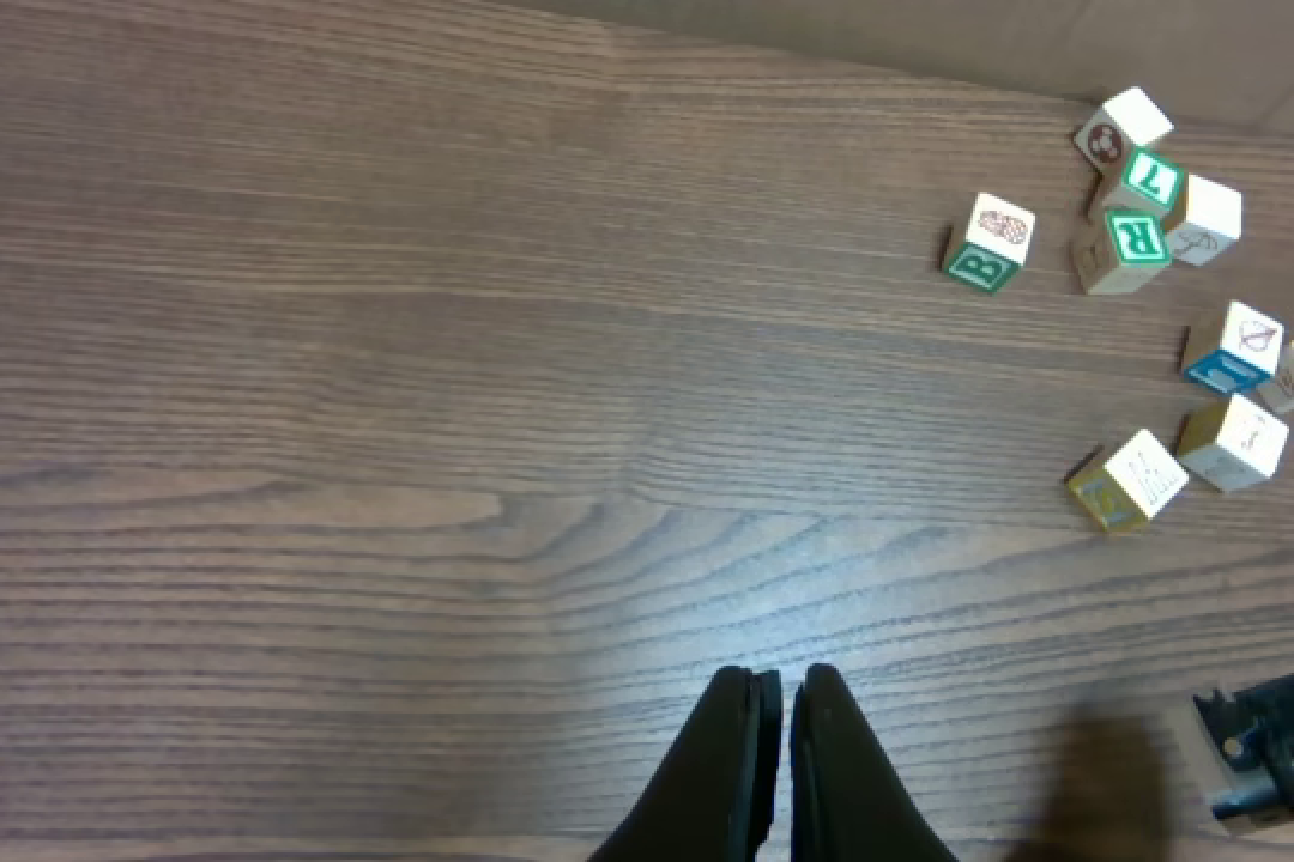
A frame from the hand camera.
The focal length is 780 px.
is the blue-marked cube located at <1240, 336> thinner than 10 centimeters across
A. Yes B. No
A
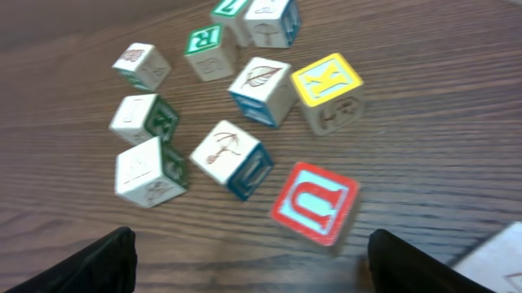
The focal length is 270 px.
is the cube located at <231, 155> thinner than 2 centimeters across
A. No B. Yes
A
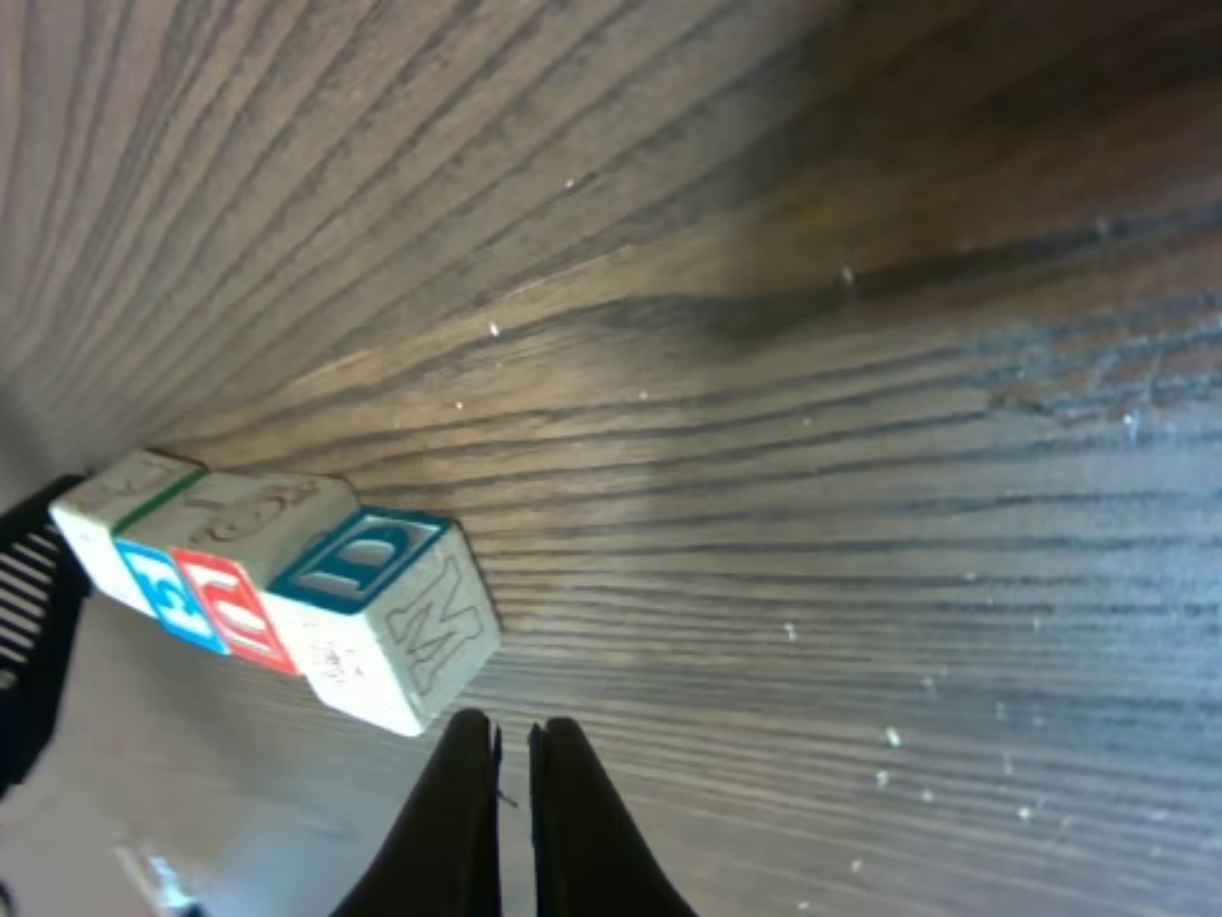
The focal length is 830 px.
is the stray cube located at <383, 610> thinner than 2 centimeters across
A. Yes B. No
B
